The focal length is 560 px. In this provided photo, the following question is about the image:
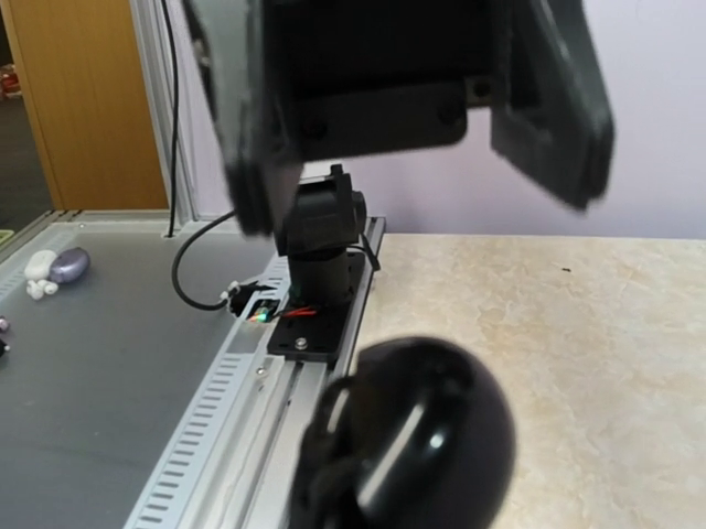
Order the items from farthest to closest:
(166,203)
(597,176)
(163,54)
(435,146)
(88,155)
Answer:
(88,155)
(166,203)
(163,54)
(435,146)
(597,176)

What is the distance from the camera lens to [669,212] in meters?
0.710

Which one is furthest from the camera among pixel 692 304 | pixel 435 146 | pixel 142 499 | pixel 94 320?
pixel 94 320

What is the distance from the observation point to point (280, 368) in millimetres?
511

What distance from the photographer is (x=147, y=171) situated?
1.477 meters

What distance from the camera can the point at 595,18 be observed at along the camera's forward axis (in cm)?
60.8

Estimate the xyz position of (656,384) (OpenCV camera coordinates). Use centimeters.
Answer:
(27.2, 10.5, 45.2)

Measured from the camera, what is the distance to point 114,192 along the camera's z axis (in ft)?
5.018

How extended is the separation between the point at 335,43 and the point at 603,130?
8.8 centimetres

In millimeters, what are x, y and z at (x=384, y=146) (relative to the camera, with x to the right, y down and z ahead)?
(11, -34, 158)

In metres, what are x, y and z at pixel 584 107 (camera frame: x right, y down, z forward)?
(0.037, -0.024, 0.081)

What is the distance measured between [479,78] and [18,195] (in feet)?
12.676

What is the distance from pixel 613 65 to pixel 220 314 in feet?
1.817

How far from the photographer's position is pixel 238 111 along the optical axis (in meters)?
0.087

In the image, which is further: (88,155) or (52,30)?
(88,155)

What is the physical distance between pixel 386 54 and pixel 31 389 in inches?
20.00

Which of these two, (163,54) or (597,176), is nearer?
(597,176)

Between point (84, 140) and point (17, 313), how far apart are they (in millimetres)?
988

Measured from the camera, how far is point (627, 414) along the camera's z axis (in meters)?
0.426

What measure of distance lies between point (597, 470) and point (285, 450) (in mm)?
238

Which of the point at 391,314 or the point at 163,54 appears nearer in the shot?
the point at 391,314

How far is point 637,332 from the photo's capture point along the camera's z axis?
0.517 meters

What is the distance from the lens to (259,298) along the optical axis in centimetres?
62.6
